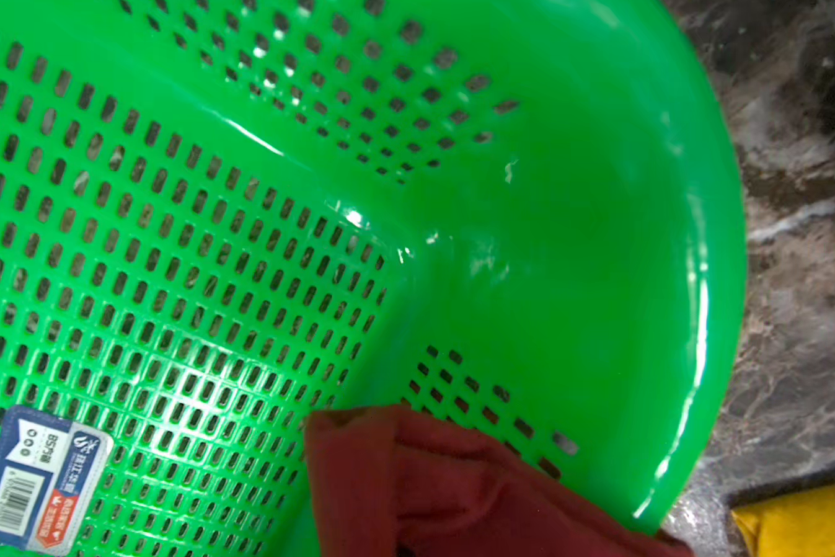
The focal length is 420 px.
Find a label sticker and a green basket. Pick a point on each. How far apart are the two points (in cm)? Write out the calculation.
Label sticker: pixel (51, 456), depth ≈ 15.9 cm
Green basket: pixel (183, 192), depth ≈ 14.1 cm
Offset across the image ≈ 10.6 cm
Depth offset = 15.9 - 14.1 = 1.8 cm
Straight-line distance = √(offset across the image² + depth offset²) = √(10.6² + 1.8²) = 10.8 cm
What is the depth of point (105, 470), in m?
0.16
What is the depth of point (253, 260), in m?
0.15
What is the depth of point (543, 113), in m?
0.07
